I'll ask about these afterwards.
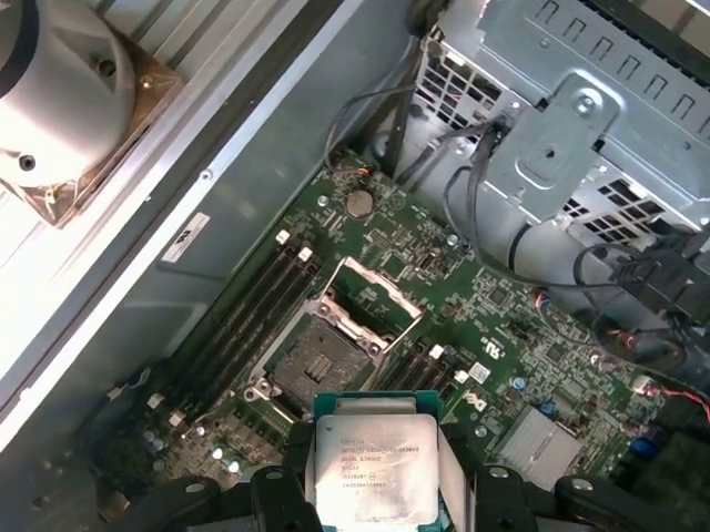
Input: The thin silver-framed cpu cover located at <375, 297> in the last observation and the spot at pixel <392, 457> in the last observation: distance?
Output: Approximately 17.7 cm.
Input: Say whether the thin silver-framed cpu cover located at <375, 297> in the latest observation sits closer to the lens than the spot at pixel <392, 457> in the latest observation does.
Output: No.
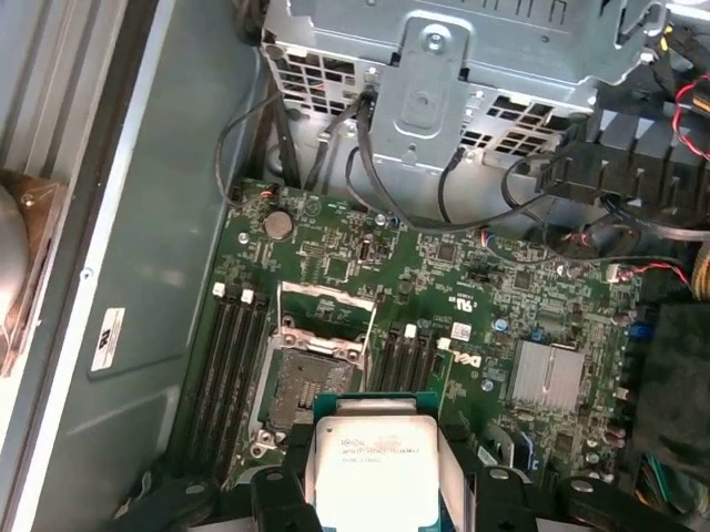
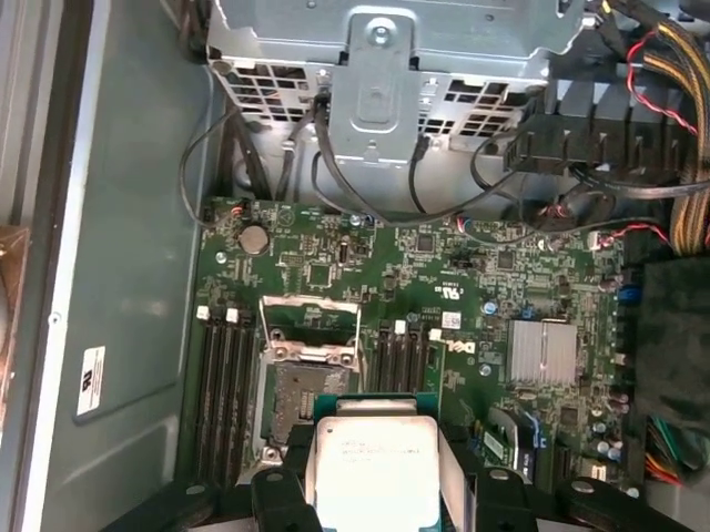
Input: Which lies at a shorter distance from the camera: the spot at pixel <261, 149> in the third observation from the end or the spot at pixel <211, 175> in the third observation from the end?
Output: The spot at pixel <211, 175> in the third observation from the end.
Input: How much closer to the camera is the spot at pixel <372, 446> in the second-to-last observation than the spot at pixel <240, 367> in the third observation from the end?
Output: 17.1 cm.
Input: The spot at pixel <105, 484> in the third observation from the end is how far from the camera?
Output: Approximately 30.4 cm.
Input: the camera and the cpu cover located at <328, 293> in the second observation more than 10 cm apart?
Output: Yes.
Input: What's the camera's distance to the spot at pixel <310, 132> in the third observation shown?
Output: Approximately 33.4 cm.
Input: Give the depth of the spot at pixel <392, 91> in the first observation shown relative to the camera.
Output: Approximately 31.6 cm.
